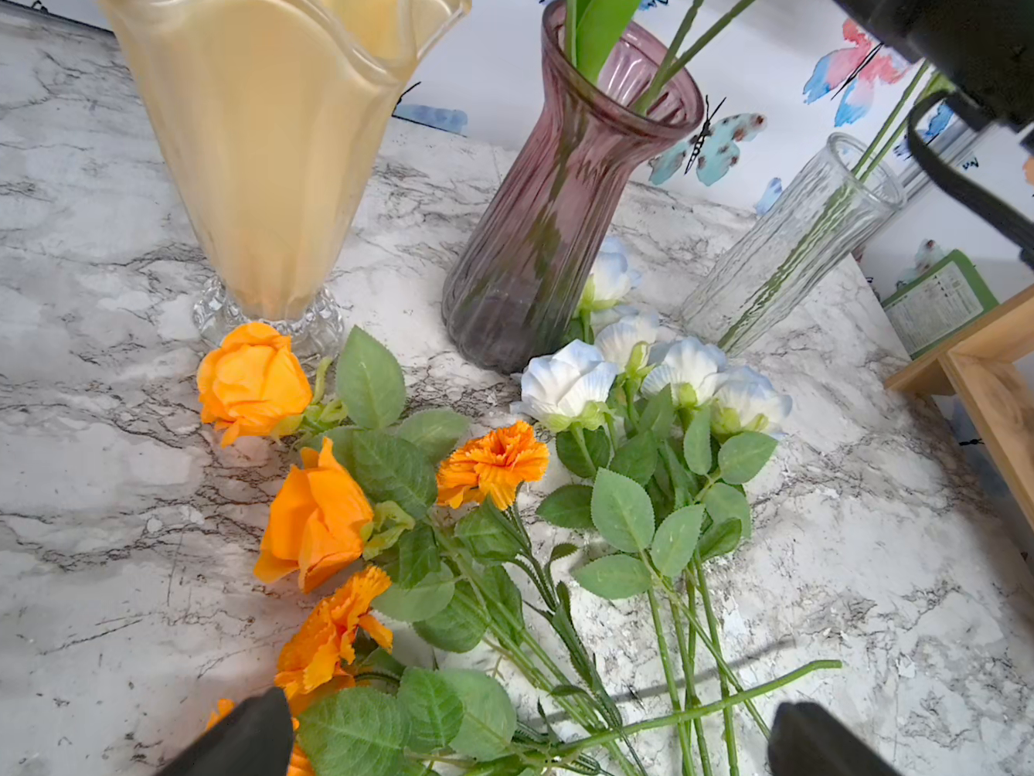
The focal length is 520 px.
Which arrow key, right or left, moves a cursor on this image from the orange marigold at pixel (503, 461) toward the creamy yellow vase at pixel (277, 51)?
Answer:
Left
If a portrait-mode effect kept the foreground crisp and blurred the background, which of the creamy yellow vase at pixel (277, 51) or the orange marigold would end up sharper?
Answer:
The creamy yellow vase
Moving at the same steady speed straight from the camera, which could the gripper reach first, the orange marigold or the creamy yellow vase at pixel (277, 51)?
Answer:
The creamy yellow vase
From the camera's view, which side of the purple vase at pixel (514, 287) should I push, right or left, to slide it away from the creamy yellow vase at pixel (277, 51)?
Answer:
Left
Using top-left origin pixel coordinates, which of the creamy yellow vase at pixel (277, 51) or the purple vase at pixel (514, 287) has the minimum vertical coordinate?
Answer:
The creamy yellow vase
